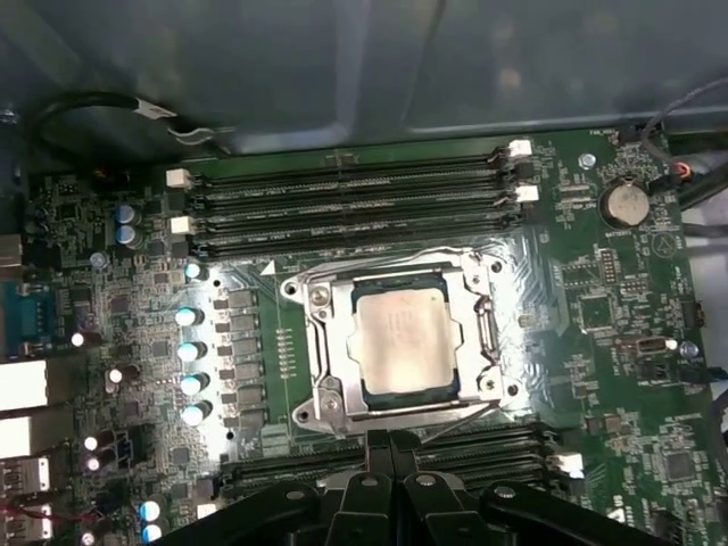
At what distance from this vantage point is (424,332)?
195mm

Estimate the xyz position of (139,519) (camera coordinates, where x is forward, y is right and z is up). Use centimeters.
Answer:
(18.7, -9.3, -10.1)

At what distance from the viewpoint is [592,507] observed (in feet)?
0.662

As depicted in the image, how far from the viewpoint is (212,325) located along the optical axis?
0.197 metres

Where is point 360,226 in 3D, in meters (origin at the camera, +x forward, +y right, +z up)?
(0.205, -0.001, 0.023)

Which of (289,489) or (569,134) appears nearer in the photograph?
(289,489)

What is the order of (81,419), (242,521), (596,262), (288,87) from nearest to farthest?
(242,521)
(288,87)
(81,419)
(596,262)

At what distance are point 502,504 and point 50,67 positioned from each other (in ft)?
0.566

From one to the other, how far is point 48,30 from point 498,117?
16.6 cm

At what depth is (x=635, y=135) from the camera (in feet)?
0.716

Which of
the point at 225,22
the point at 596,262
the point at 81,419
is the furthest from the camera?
the point at 596,262

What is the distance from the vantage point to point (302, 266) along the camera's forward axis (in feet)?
0.664

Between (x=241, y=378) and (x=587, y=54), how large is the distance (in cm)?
18.0

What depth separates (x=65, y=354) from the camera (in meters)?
0.182

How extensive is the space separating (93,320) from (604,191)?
0.790 feet

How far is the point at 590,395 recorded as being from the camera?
0.206 m

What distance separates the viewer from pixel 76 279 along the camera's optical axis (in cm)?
19.6

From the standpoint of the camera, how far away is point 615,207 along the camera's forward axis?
0.684ft

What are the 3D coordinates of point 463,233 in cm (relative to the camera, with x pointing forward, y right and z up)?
(20.7, 4.7, 2.0)

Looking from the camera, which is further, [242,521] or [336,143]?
[336,143]

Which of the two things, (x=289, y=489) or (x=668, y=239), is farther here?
(x=668, y=239)

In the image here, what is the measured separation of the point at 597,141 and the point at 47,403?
262mm
